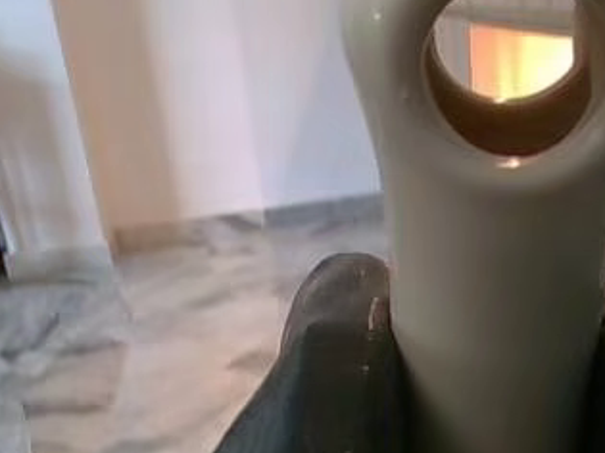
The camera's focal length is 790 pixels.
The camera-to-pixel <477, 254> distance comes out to 2.5 inches.
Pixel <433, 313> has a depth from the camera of 2.7 inches.
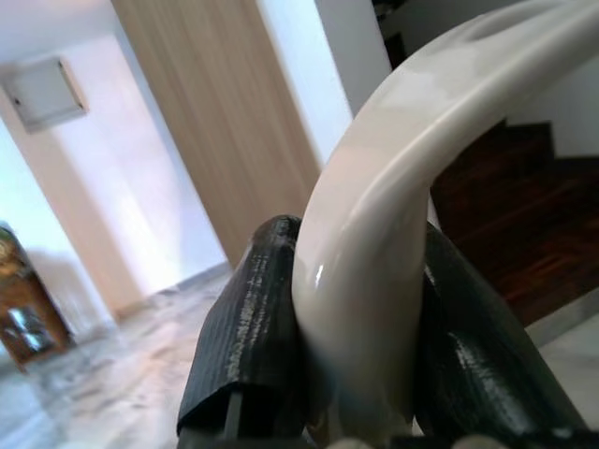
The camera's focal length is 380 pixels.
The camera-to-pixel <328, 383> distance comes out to 2.4 inches.
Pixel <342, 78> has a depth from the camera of 35.5 inches.
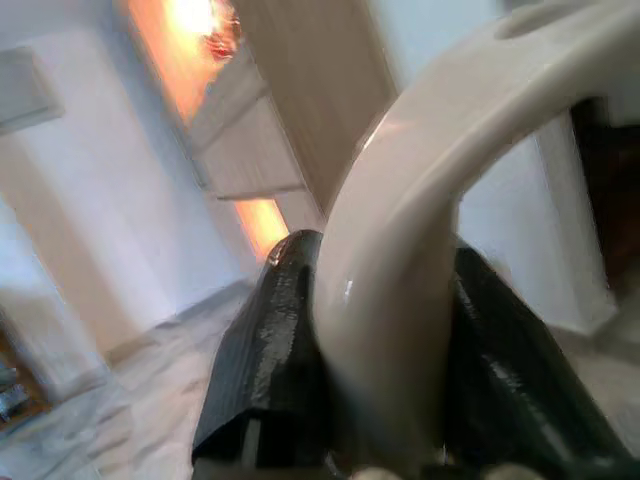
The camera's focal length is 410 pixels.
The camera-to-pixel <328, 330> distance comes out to 2.5 inches.
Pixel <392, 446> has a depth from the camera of 2.5 inches.
